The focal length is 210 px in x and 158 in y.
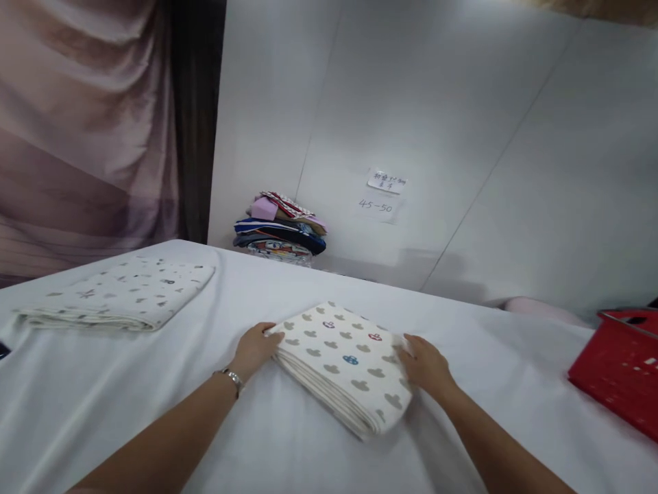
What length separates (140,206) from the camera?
116.2 centimetres

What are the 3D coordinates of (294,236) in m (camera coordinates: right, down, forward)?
(-0.169, -0.068, 1.032)

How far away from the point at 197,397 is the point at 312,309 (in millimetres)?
302

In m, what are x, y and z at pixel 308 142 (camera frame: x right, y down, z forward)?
(-0.112, -0.735, 1.128)

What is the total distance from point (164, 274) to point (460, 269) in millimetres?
1676

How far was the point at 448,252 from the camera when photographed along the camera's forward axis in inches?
56.95

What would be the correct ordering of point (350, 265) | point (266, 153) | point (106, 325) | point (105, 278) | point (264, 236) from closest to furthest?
point (106, 325), point (105, 278), point (264, 236), point (266, 153), point (350, 265)

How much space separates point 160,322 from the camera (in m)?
0.423

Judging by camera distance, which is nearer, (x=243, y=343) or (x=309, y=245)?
(x=243, y=343)

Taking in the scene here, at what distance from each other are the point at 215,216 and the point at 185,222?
51.7 centimetres

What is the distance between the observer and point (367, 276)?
4.971 feet

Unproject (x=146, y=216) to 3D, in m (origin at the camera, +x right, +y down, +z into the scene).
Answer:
(-1.084, -0.240, 1.203)

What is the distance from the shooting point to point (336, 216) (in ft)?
4.309

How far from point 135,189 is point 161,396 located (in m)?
1.373

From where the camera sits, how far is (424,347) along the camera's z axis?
43.1cm

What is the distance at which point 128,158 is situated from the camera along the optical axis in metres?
1.009

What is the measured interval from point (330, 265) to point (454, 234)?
2.726 ft

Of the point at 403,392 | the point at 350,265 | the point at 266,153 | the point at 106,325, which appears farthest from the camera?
the point at 350,265

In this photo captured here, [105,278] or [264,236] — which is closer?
[105,278]

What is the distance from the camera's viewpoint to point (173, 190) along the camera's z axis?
56.99 inches

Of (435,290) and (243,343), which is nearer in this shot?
(243,343)

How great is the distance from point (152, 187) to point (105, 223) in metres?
0.431

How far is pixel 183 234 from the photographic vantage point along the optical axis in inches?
63.15
